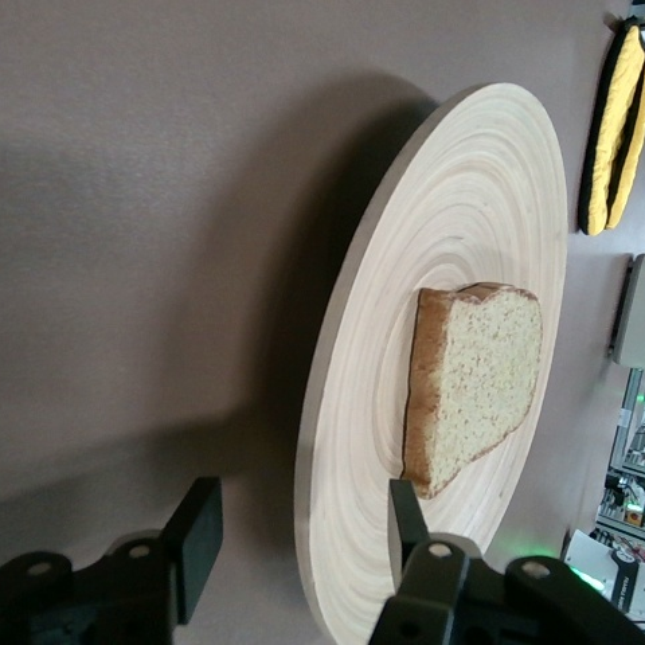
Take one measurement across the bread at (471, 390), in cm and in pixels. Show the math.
Physical size ≈ 11.4 cm
Edge pixels: (463, 468), (483, 284)
Size in pixels = √((483 - 463)² + (468 - 284)²) = 185 px
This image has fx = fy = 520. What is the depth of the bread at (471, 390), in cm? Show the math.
Depth = focal length × physical size / size in pixels = 520 × 11.4 / 185 = 32.0 cm
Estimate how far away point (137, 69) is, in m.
0.14
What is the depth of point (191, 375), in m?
0.18
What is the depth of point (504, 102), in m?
0.24
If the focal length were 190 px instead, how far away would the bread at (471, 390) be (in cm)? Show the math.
Depth = focal length × physical size / size in pixels = 190 × 11.4 / 185 = 11.7 cm
